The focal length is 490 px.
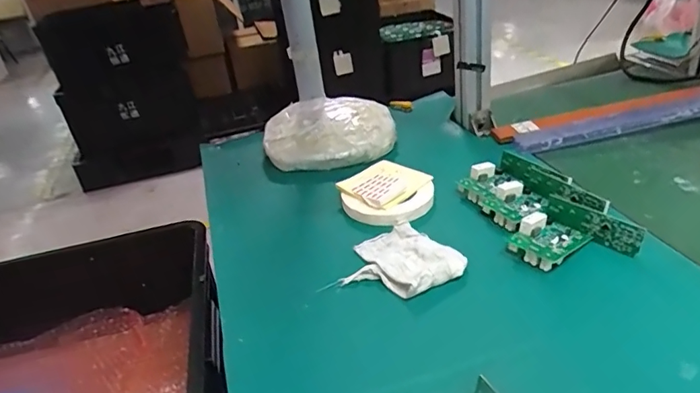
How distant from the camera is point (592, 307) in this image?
1.434 feet

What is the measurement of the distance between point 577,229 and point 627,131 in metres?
0.259

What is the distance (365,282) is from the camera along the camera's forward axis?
50.1 cm

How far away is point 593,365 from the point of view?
39.4 centimetres

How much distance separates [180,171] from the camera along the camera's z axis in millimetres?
2303

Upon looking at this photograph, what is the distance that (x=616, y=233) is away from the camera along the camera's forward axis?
0.496 meters

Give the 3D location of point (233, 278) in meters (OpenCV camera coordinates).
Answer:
(-0.125, 0.089, 0.531)

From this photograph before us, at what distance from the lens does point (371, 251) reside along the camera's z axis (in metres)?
0.547

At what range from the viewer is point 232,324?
0.469 m

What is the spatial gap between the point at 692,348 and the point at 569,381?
106mm

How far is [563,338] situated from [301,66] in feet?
1.688

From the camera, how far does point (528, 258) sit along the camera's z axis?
497mm

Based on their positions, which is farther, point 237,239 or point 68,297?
point 68,297

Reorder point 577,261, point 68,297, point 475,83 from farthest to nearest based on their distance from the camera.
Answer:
point 68,297 → point 475,83 → point 577,261

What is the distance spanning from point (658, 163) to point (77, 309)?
94.5 centimetres

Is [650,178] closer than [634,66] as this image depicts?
Yes

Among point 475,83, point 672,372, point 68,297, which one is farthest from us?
point 68,297

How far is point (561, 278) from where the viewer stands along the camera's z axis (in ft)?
1.555

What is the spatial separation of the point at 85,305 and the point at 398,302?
0.659 meters

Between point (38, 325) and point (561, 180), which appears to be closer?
point (561, 180)

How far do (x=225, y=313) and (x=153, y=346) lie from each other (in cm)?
45.3

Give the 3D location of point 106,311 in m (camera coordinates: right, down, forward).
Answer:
(-0.427, 0.202, 0.864)

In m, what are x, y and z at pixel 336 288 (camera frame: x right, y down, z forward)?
(-0.014, 0.094, 0.503)
